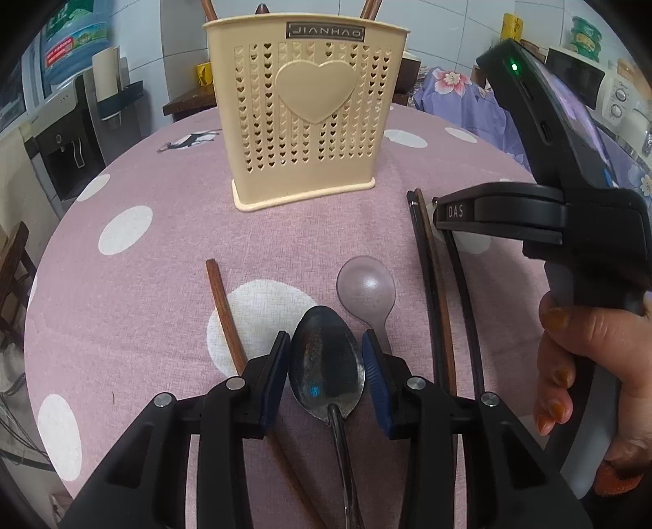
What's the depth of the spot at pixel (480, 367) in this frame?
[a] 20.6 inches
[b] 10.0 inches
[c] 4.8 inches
c
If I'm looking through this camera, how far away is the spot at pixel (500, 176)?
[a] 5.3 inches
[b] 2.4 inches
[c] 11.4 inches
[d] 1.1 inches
c
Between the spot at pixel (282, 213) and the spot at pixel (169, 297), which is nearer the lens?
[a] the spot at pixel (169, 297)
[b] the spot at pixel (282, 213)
a
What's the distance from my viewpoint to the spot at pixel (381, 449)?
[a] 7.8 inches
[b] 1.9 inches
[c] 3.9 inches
c
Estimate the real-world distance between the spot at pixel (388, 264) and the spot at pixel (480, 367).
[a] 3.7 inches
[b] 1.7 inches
a
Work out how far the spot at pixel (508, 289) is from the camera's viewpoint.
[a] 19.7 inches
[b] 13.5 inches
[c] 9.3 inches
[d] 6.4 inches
d
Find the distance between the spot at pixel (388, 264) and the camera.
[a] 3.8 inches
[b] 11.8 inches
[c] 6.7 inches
c
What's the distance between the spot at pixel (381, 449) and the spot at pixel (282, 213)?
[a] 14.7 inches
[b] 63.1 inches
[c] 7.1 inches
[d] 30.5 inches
c
